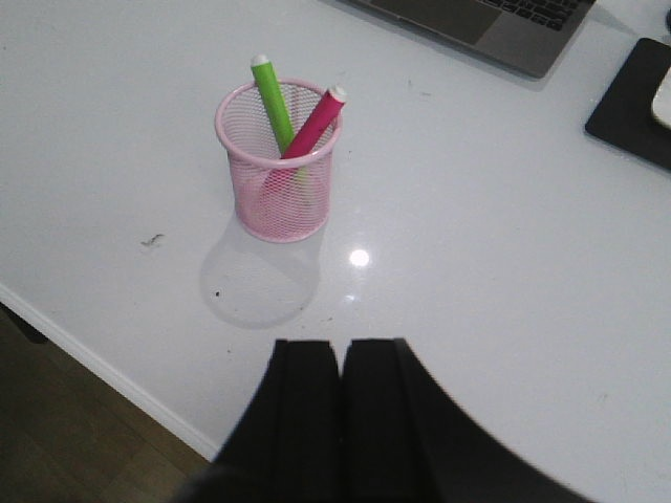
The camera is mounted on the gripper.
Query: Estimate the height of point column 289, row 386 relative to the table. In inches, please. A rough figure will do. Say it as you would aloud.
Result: Ten inches.
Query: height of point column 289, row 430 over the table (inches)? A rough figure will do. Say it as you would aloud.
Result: Ten inches.
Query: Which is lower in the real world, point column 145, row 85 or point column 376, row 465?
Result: Point column 145, row 85.
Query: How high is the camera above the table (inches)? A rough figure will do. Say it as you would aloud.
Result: Fourteen inches.
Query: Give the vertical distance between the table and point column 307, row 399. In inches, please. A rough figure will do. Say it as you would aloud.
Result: Ten inches.
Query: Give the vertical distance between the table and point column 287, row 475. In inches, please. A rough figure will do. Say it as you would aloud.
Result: Eleven inches.
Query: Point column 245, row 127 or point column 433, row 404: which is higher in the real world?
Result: Point column 433, row 404.
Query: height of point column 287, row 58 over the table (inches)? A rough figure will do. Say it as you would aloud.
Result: Zero inches.
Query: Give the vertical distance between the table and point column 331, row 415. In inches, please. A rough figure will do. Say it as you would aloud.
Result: Ten inches.
